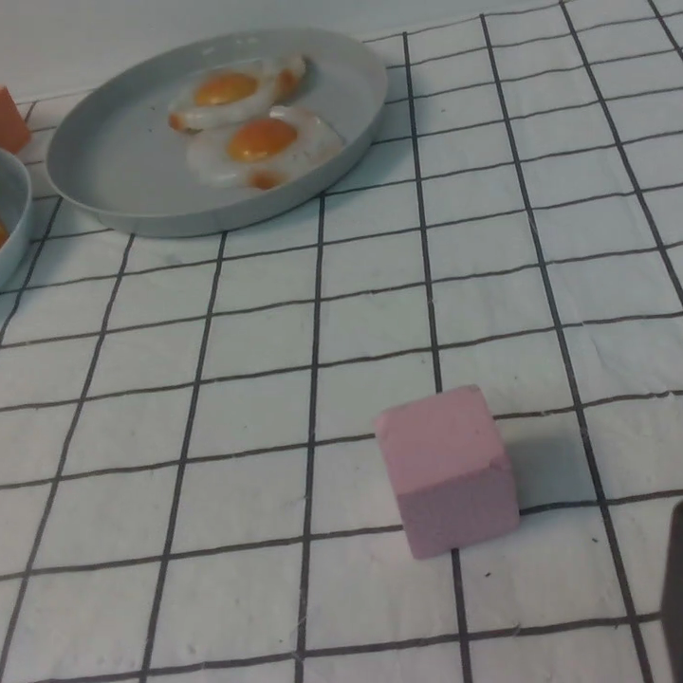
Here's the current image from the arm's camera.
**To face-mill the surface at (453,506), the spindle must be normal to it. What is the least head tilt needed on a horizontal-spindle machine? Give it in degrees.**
Approx. 1°

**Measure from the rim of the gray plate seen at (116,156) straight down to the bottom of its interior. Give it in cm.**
Approx. 1.5 centimetres

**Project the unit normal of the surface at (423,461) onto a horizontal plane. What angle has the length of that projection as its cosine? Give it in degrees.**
Approx. 89°

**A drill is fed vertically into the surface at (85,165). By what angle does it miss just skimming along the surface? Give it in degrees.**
Approx. 65°

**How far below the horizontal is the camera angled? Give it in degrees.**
Approx. 42°

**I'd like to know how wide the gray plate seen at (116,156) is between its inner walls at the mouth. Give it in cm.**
Approx. 17.2 centimetres

